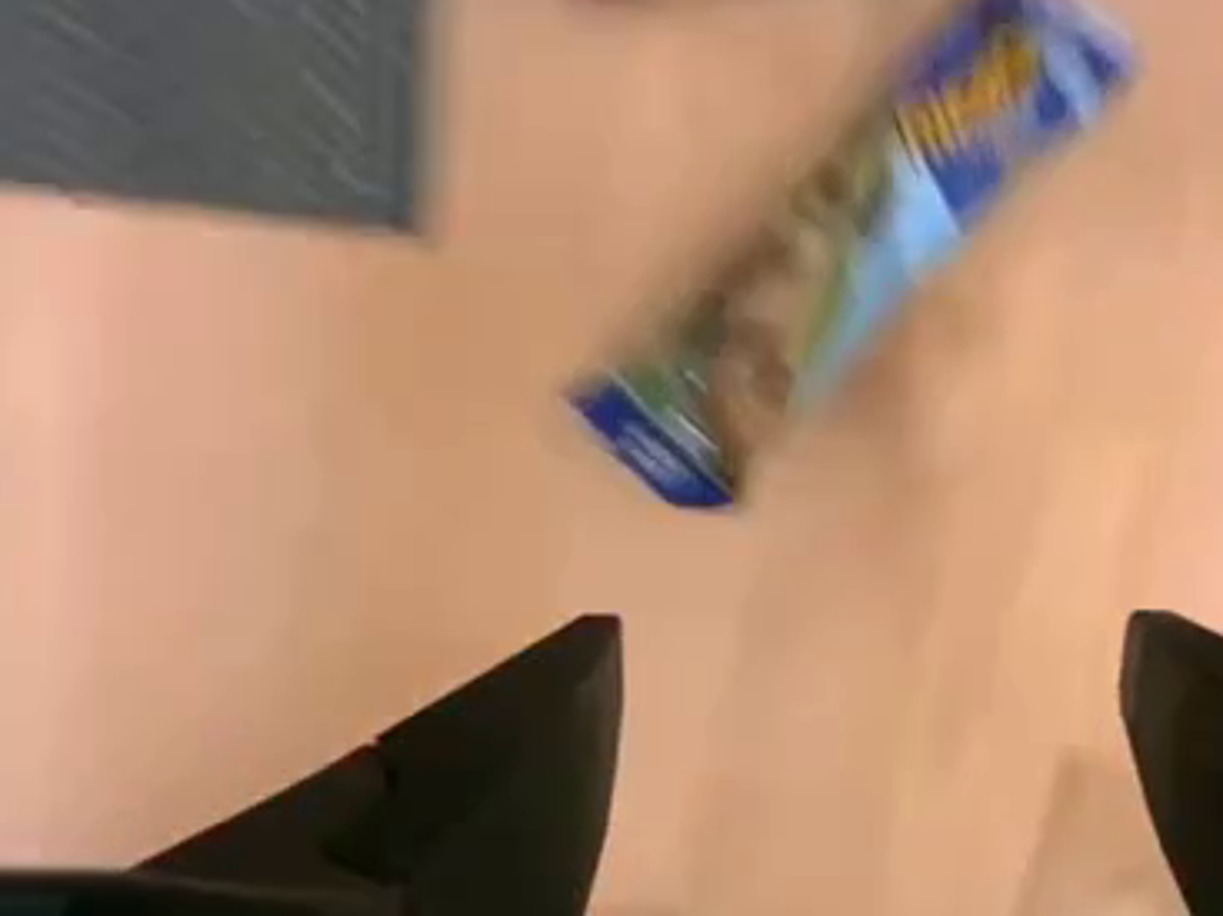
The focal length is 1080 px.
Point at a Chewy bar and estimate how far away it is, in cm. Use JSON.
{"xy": [1018, 74], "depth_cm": 21.6}
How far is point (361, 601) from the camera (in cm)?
22.5
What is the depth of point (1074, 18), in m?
0.221
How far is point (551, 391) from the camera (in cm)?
22.3
